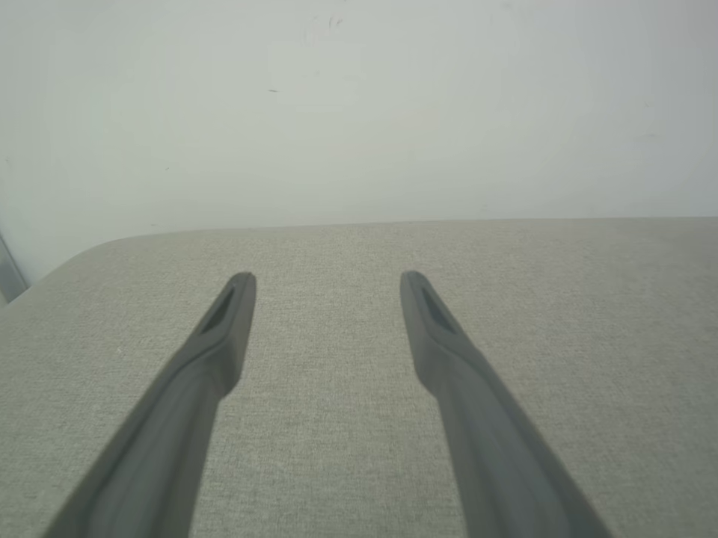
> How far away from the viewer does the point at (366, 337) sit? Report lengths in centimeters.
It's about 28.9cm away.
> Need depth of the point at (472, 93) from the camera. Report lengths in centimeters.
The camera is 58.6cm from the point at (472, 93).
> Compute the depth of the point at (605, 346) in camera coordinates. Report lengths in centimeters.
It's about 27.4cm away.
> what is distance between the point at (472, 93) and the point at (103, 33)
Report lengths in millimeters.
590mm or so.
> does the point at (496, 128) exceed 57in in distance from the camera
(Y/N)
N
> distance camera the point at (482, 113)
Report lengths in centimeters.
60.3cm.
